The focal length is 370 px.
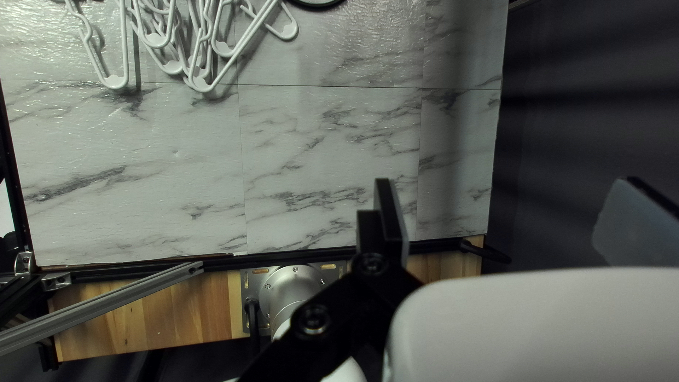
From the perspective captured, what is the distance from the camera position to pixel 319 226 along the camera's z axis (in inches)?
25.97

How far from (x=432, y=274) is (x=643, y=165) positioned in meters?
0.384

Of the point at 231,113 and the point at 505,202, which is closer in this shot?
the point at 231,113

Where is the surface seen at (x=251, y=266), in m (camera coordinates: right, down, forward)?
(-0.152, 0.122, 0.641)

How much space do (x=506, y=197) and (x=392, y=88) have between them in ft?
1.383

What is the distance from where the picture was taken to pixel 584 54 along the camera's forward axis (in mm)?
648

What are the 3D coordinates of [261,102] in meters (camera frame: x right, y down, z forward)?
(-0.126, -0.147, 0.594)

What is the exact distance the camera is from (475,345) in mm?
64

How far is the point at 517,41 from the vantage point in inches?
31.41

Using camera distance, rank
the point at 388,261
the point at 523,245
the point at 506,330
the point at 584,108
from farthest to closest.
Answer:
the point at 523,245, the point at 584,108, the point at 388,261, the point at 506,330

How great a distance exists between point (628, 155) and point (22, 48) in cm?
89.4

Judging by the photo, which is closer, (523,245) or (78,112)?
(78,112)

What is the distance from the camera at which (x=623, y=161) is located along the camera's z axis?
602 millimetres

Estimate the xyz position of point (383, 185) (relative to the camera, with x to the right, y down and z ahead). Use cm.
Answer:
(1.5, -0.3, 13.2)

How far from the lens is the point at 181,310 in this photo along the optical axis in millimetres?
638

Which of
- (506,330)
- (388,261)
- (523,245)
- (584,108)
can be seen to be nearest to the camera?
(506,330)

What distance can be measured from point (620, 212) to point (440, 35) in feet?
1.918

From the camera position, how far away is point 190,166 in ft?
1.927

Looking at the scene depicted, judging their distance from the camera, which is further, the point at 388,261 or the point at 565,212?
the point at 565,212

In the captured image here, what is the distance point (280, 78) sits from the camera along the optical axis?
59.4cm

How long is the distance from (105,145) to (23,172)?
0.115m

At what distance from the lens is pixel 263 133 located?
605 mm

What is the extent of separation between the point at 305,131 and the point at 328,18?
0.180 m
